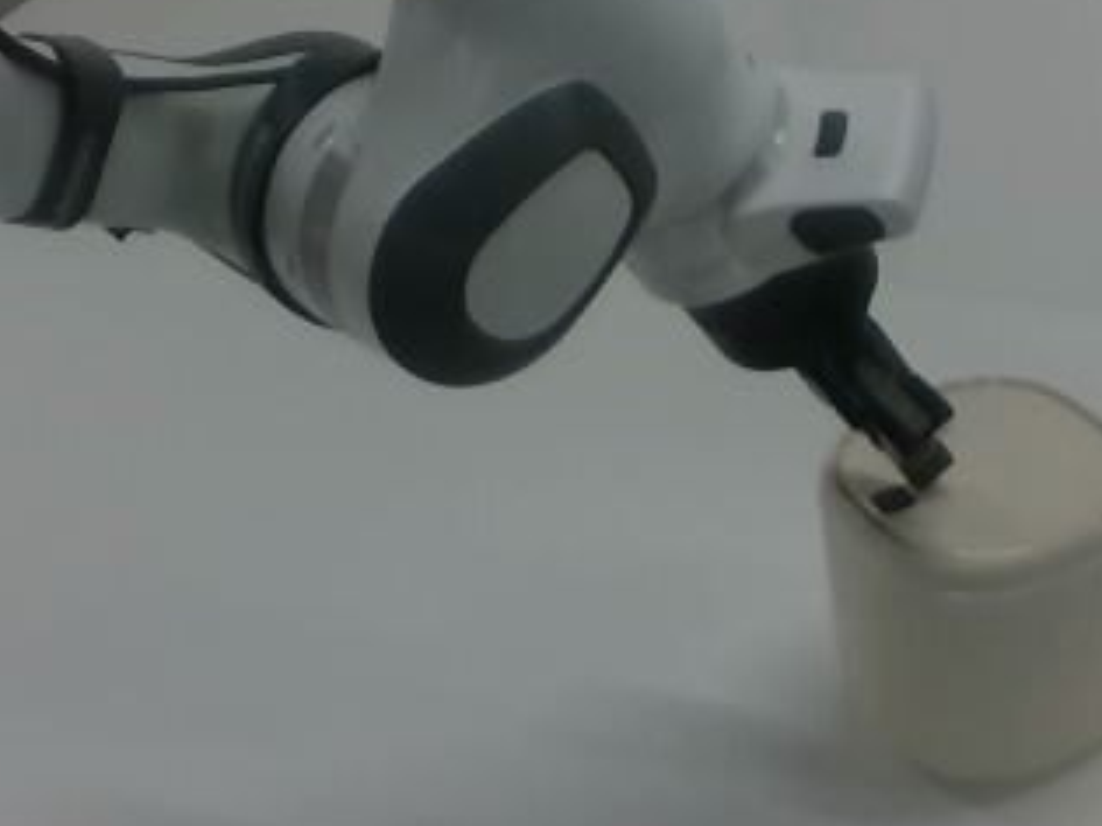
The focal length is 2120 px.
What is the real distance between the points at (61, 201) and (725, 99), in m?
0.233
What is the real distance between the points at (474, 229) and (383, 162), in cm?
3.9
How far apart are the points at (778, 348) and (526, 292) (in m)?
0.152
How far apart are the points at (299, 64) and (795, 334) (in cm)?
21.3
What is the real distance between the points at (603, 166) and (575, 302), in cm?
4.7
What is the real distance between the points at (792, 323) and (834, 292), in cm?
2.0
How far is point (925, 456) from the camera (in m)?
0.902
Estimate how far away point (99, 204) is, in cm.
74.1
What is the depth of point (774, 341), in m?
0.811
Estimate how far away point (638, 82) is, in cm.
71.2
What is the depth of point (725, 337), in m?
0.819
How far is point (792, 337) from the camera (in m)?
0.810
